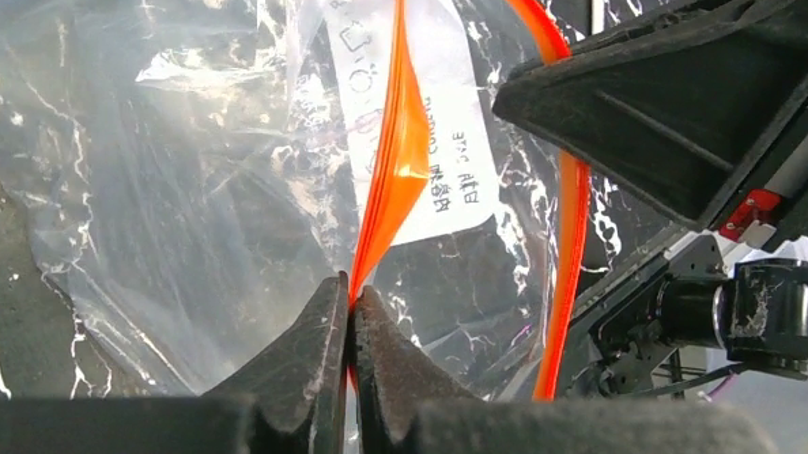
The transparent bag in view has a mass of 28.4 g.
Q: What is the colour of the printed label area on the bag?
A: White
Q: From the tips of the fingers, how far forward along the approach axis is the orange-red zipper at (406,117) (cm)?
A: 2.1 centimeters
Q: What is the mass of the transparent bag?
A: 28.4 g
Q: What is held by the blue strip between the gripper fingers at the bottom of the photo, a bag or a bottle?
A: The strip between the fingers is orange rather than blue, and it belongs to a bag.
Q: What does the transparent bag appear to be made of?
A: Thin, clear plastic
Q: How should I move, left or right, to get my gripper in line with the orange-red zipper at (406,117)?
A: right
